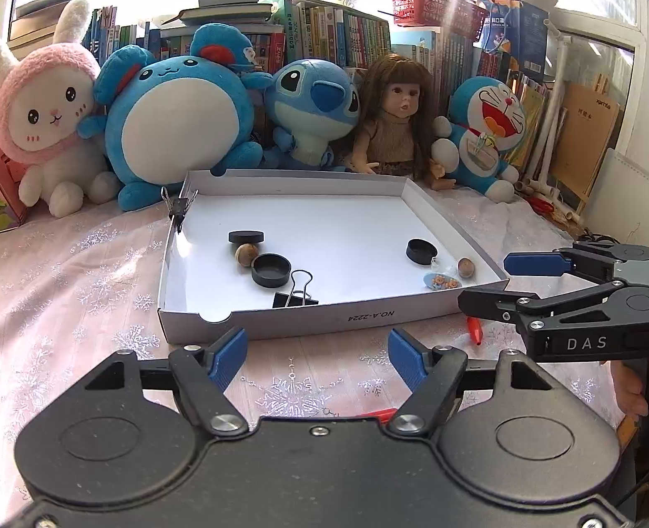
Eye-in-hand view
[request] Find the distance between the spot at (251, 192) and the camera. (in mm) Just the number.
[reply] 371
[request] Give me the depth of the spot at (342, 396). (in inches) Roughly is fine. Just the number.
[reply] 7
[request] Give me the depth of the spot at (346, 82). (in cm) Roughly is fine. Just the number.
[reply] 38
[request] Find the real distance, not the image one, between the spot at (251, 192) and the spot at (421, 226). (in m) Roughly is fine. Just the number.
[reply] 0.22
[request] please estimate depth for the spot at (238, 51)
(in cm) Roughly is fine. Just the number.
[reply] 33
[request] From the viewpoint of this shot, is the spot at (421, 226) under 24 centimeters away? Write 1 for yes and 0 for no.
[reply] 0
